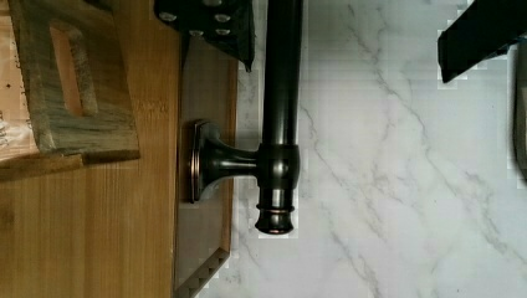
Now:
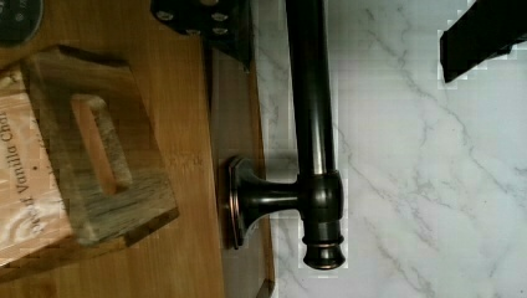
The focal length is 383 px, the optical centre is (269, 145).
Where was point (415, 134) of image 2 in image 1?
[379, 129]
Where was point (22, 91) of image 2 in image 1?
[6, 13]
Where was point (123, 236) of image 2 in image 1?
[81, 154]
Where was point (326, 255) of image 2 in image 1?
[276, 220]
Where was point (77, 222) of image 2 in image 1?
[40, 129]
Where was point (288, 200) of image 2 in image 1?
[248, 166]
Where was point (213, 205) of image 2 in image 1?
[173, 153]
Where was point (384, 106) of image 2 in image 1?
[354, 99]
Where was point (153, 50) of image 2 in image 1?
[137, 0]
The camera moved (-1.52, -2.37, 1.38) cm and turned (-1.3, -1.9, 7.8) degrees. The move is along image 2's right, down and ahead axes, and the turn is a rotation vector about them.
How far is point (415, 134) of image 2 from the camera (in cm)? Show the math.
Match in image 1: (379, 129)
Lens distortion: small
Without the rotation = (379, 129) rotated by (1.3, 1.9, -7.8) degrees = (389, 104)
Shift in y = 104 - 134 = -30 px
Pixels from centre = 104 - 145 = -41 px
Depth = (focal length * move down - pixels from centre * move ahead) / shift = (383 * (-2.37) - (-41) * 1.38) / (-30) = (-907.71 - (-56.58)) / (-30) = -851.13 / (-30) = 28.4 cm
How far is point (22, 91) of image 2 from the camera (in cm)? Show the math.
Match in image 1: (6, 13)
Lens distortion: small
Without the rotation = (6, 13) rotated by (1.3, 1.9, -7.8) degrees = (7, 42)
Shift in y = 42 - 91 = -49 px
Pixels from centre = 42 - 145 = -103 px
Depth = (focal length * move down - pixels from centre * move ahead) / shift = (383 * (-2.37) - (-103) * 1.38) / (-49) = (-907.71 - (-142.14)) / (-49) = -765.57 / (-49) = 15.6 cm
